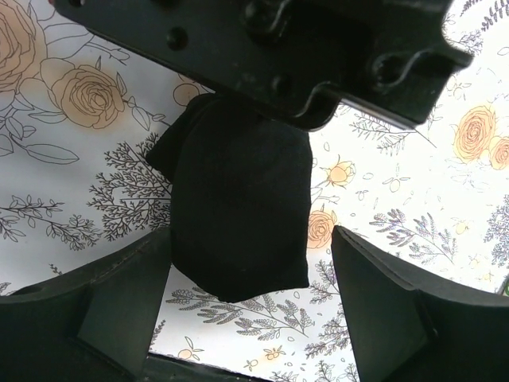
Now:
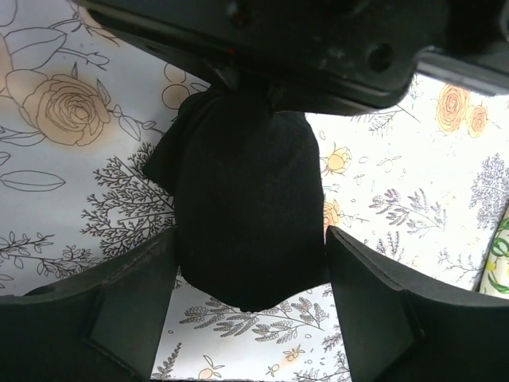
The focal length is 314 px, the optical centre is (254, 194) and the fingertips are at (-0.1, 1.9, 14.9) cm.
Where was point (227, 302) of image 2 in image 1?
[210, 292]
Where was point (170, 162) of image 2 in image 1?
[172, 153]
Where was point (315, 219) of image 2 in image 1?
[298, 224]
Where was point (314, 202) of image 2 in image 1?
[297, 208]
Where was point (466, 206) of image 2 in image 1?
[480, 239]
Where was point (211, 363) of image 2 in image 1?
[191, 345]
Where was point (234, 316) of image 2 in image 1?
[218, 305]
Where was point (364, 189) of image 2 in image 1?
[366, 205]
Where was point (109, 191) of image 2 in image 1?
[116, 172]
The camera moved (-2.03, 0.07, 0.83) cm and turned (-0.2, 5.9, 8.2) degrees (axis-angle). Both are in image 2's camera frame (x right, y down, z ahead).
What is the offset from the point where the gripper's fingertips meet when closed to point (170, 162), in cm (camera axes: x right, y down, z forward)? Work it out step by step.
Same point in image 1: (172, 153)
Lens distortion: small
Corrected for the turn = (172, 153) rotated by (0.2, -5.9, -8.2) degrees = (131, 165)
Disparity in x = 131 - 170 = -39 px
Pixels from centre = 131 - 254 = -123 px
Depth = (focal length * move right - pixels from centre * move ahead) / disparity = (314 * (-2.03) - (-123) * 0.83) / (-39) = (-637.42 - (-102.09)) / (-39) = -535.33 / (-39) = 13.7 cm
Right of the camera = (x - centre x) * depth / focal length = (170 - 254) * 13.7 / 314 = -3.7 cm
Down from the camera = (y - centre y) * depth / focal length = (162 - 194) * 13.7 / 314 = -1.4 cm
Offset = (right, down, depth) - fingertips = (-3.7, -1.4, 13.7) - (-0.1, 1.9, 14.9) = (-3.6, -3.3, -1.2) cm
If I closed now, would that point be between the fingertips? no
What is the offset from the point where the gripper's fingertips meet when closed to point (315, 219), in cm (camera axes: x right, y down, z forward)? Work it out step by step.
Same point in image 1: (298, 224)
Lens distortion: small
Corrected for the turn = (298, 224) rotated by (0.2, -5.9, -8.2) degrees = (269, 218)
Disparity in x = 269 - 315 = -46 px
Pixels from centre = 269 - 254 = 15 px
Depth = (focal length * move right - pixels from centre * move ahead) / disparity = (314 * (-2.03) - 15 * 0.83) / (-46) = (-637.42 - 12.45) / (-46) = -649.87 / (-46) = 14.1 cm
Right of the camera = (x - centre x) * depth / focal length = (315 - 254) * 14.1 / 314 = 2.7 cm
Down from the camera = (y - centre y) * depth / focal length = (219 - 194) * 14.1 / 314 = 1.1 cm
Offset = (right, down, depth) - fingertips = (2.7, 1.1, 14.1) - (-0.1, 1.9, 14.9) = (2.8, -0.8, -0.8) cm
If I closed now, would that point be between the fingertips? maybe
